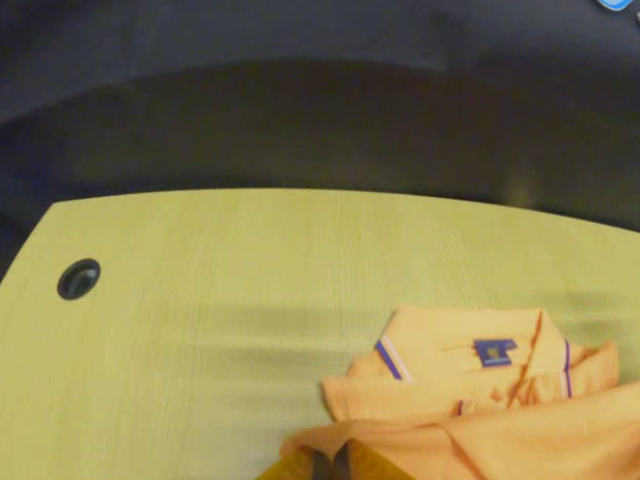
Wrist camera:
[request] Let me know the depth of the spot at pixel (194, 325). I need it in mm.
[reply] Maybe 267 mm.
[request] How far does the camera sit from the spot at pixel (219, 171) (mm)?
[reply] Estimated at 356 mm.
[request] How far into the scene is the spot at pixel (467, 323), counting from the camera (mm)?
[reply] 279 mm or so.
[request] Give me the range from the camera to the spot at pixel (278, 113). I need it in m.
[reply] Looks like 0.307 m.
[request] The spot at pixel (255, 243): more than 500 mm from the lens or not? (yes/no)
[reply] no
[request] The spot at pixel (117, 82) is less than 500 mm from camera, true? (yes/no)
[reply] yes
